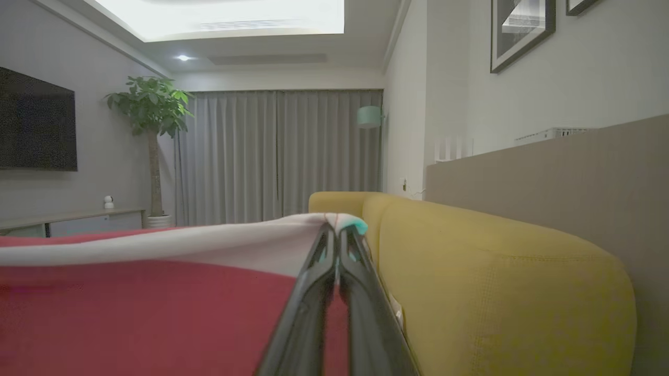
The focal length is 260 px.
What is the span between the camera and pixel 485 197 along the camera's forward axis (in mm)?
962

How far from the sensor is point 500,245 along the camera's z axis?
463 mm

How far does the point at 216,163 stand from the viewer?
12.079 feet

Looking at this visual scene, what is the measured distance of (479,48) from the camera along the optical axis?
150.1cm

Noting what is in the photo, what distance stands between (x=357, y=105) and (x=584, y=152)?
10.853 ft

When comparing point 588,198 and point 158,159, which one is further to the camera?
point 158,159

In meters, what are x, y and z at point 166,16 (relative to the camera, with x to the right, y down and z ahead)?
(-1.641, -1.886, 2.433)

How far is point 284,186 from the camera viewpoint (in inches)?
145.07

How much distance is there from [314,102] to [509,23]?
8.954 ft

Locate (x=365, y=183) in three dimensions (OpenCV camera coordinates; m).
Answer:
(0.435, -0.358, 3.652)

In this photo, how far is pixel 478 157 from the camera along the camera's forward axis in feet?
3.35

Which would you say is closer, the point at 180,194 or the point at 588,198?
the point at 588,198

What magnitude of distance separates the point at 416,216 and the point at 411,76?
1.59 m

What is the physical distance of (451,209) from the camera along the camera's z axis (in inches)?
34.62

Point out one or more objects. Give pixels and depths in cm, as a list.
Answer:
- yellow backrest [497,271]: 43.0 cm

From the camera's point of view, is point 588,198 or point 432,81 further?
point 432,81

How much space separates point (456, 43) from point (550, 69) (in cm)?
83.7

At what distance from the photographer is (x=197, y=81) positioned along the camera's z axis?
354.6 cm
